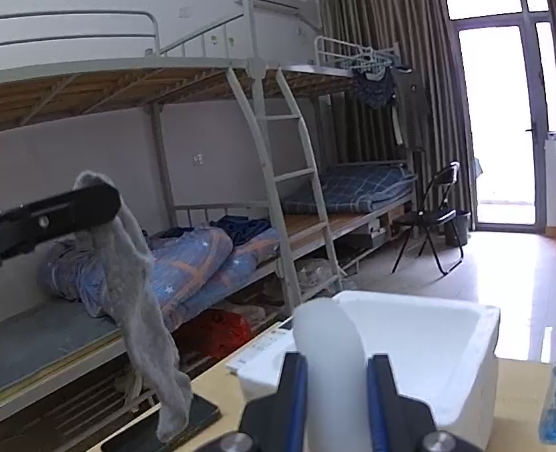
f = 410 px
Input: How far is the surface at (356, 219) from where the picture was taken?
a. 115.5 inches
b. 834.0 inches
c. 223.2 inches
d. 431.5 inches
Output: a
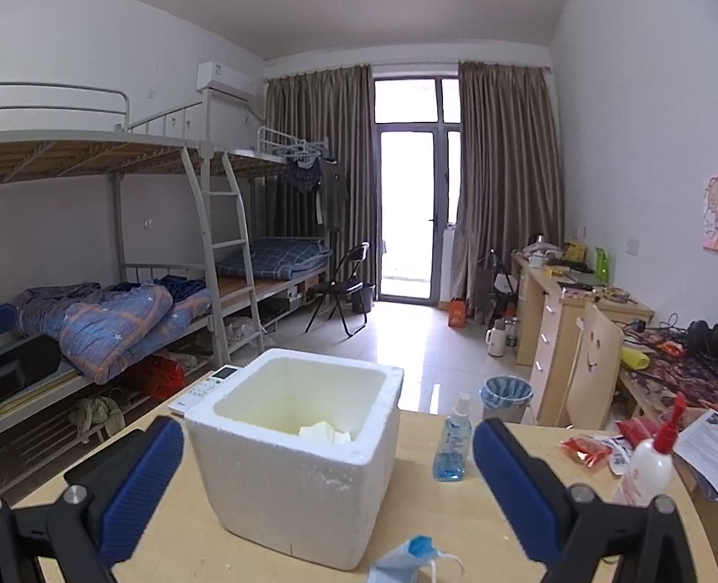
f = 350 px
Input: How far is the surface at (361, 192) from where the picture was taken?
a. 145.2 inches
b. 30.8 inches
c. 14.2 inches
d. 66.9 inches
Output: a
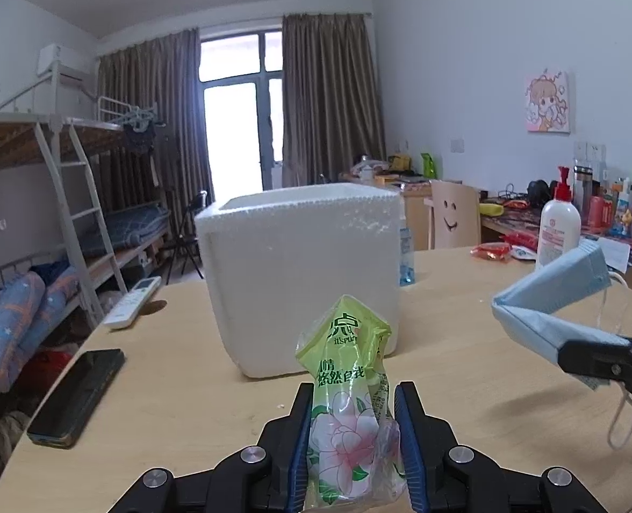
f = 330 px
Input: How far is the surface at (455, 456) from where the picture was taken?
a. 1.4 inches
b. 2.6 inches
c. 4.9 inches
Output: b
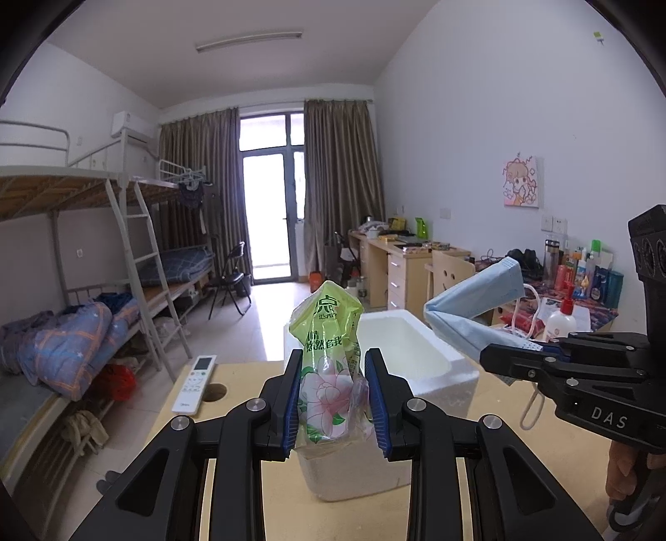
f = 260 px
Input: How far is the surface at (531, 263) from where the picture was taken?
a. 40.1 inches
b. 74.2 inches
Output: a
